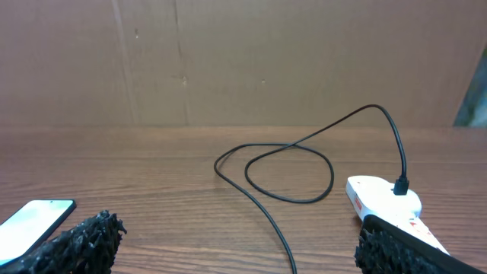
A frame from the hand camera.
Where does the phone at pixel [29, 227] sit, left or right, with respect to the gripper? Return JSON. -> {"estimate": "left"}
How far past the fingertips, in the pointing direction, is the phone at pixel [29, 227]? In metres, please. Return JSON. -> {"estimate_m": 0.174}
